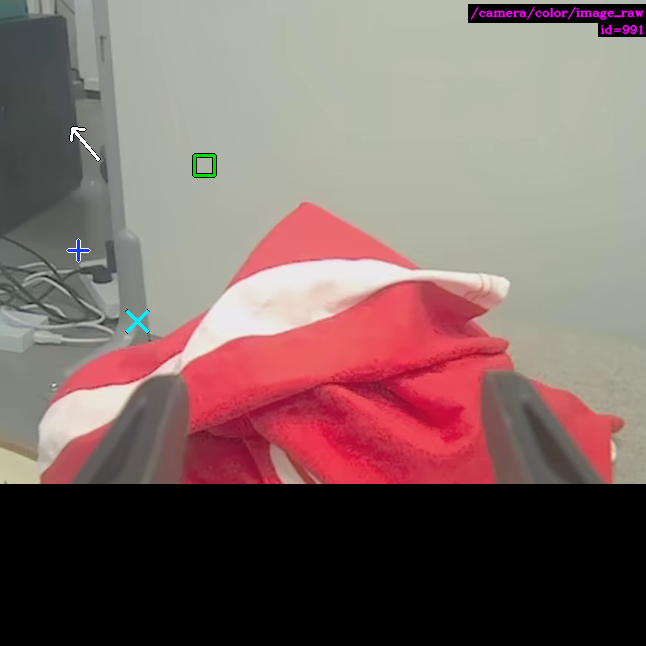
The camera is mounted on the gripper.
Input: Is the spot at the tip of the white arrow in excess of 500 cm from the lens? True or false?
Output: False.
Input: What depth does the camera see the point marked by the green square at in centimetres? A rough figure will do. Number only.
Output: 100
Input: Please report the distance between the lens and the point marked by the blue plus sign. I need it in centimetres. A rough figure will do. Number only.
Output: 173
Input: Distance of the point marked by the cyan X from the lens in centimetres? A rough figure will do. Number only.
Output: 113
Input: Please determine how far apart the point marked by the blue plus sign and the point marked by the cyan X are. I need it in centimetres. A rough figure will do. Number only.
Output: 66
